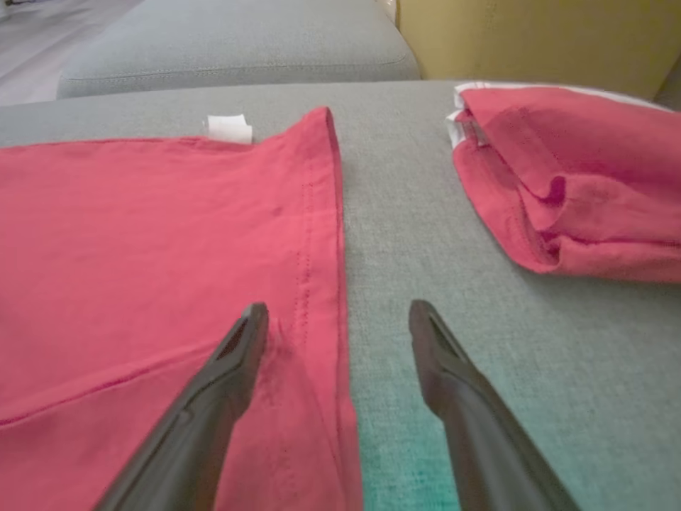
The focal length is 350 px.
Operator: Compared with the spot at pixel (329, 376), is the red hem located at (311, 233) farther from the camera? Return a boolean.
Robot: true
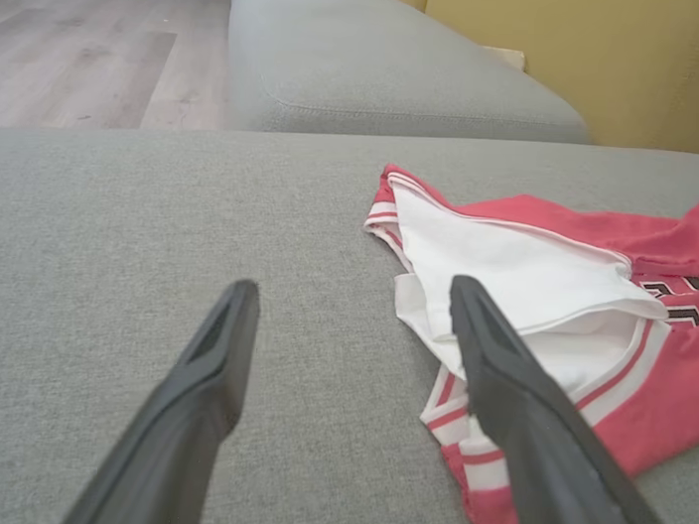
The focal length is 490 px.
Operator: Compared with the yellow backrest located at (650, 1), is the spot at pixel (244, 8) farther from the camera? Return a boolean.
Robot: true
